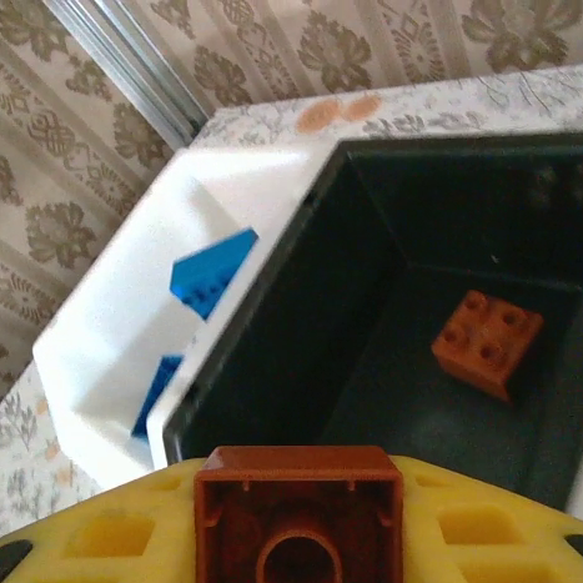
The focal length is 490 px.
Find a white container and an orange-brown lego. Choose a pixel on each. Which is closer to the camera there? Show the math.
White container: pixel (125, 336), depth ~ 27.8 cm
Orange-brown lego: pixel (300, 481), depth ~ 7.8 cm
Comparison: 7.8 < 27.8
Closer to the camera: orange-brown lego
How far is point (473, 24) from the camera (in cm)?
30.2
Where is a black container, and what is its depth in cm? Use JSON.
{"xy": [262, 293], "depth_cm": 18.2}
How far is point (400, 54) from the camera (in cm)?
34.9
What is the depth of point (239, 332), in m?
0.177
